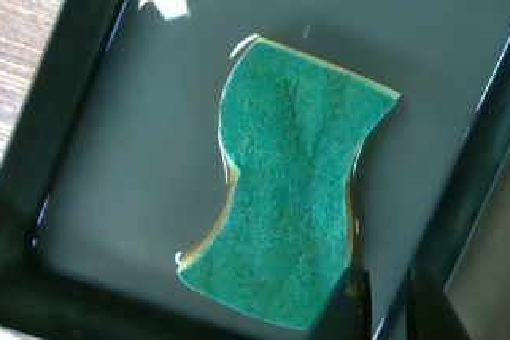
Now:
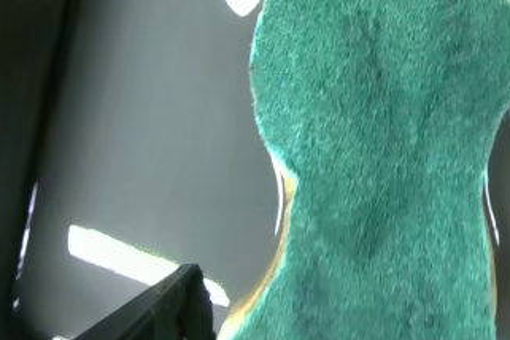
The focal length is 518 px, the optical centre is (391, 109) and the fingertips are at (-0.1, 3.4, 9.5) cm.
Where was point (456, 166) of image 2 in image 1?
[332, 170]
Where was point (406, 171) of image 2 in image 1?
[304, 171]
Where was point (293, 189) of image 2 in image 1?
[236, 177]
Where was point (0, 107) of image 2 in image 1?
[55, 116]
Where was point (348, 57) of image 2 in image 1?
[277, 106]
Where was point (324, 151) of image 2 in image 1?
[259, 156]
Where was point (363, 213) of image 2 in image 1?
[277, 193]
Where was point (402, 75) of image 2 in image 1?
[306, 118]
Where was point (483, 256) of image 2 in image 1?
[343, 222]
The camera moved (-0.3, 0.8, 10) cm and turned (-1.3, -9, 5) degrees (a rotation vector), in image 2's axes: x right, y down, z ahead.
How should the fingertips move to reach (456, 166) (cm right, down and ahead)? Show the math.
Match in image 1: (332, 170)
Lens distortion: small
Without the rotation = (332, 170) rotated by (1.3, 9, -5) degrees = (419, 159)
Disparity in x = 419 - 456 = -37 px
Pixels from centre = 419 - 391 = 28 px
Depth = (focal length * move right - pixels from centre * move ahead) / disparity = (518 * (-0.3) - 28 * 10) / (-37) = (-155.4 - 280) / (-37) = -435.4 / (-37) = 11.8 cm
Right of the camera = (x - centre x) * depth / focal length = (456 - 391) * 11.8 / 518 = 1.5 cm
Down from the camera = (y - centre y) * depth / focal length = (166 - 109) * 11.8 / 518 = 1.3 cm
Offset = (right, down, depth) - fingertips = (1.5, 1.3, 11.8) - (-0.1, 3.4, 9.5) = (1.6, -2.1, 2.3) cm
Between the fingers? no
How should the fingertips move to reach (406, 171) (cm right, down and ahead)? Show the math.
Match in image 1: (304, 171)
Lens distortion: small, but the point shifts too little to triangulate reliably
Estimated depth: about 12.4 cm
Right of the camera = (x - centre x) * depth / focal length = (406 - 391) * 12.4 / 518 = 0.4 cm
Down from the camera = (y - centre y) * depth / focal length = (171 - 109) * 12.4 / 518 = 1.5 cm
Offset = (right, down, depth) - fingertips = (0.4, 1.5, 12.4) - (-0.1, 3.4, 9.5) = (0.5, -1.9, 2.9) cm
Between the fingers? no
